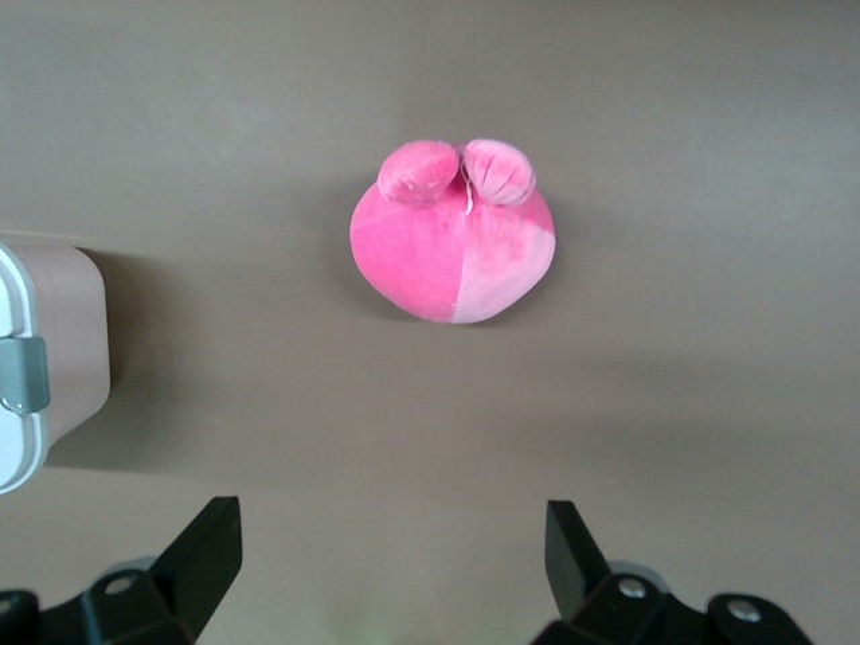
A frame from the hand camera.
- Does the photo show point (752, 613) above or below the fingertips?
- Below
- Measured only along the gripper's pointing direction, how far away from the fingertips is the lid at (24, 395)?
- 25.2 cm
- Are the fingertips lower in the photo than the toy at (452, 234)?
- Yes
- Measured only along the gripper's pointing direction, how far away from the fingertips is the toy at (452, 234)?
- 25.1 cm
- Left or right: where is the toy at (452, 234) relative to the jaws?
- Right
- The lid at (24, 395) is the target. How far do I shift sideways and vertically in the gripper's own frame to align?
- Left 31.6 cm / down 2.6 cm
